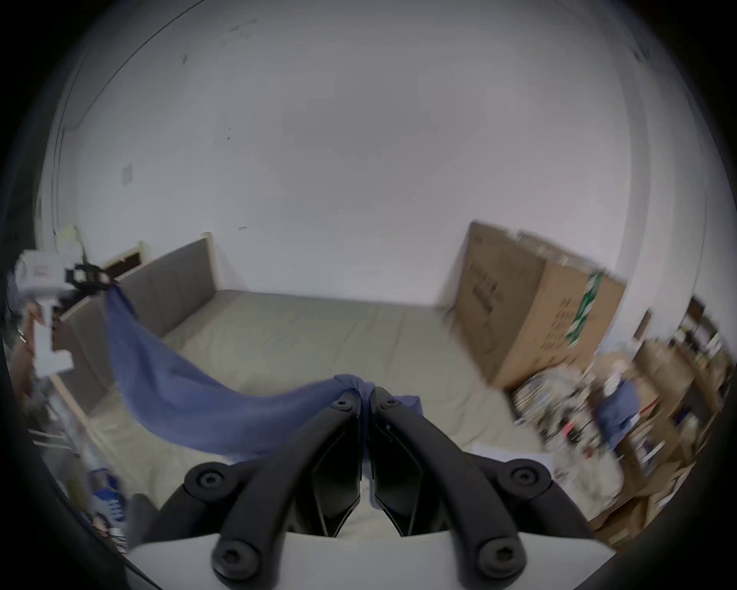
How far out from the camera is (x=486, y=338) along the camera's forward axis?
76.5 centimetres

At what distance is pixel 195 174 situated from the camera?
3.311ft

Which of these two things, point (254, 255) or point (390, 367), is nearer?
point (390, 367)

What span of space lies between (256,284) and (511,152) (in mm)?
1641

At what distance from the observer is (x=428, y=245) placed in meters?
1.059

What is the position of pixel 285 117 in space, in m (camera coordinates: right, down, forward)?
(-0.429, -0.922, 0.832)

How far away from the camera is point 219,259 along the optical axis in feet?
4.106

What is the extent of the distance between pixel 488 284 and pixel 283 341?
0.892 m

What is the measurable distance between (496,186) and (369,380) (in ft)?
3.411

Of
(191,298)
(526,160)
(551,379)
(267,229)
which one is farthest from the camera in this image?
(267,229)

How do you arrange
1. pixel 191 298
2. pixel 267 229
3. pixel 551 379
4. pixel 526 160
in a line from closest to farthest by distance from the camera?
pixel 551 379 < pixel 526 160 < pixel 191 298 < pixel 267 229

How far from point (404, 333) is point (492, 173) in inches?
34.92

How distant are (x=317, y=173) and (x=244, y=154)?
1.592 ft

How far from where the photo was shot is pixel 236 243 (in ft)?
3.895

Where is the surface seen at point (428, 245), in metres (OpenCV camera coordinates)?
(0.306, -0.255, 1.059)

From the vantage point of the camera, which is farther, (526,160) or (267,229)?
(267,229)

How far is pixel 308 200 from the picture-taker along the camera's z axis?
1.028m

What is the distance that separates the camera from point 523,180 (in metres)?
0.804

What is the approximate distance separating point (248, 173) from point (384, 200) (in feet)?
2.582

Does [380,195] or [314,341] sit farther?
[380,195]

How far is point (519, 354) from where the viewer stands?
58.7cm

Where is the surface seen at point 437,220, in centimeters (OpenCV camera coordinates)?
(33.6, -36.8, 99.8)

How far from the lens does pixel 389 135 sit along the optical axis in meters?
0.844
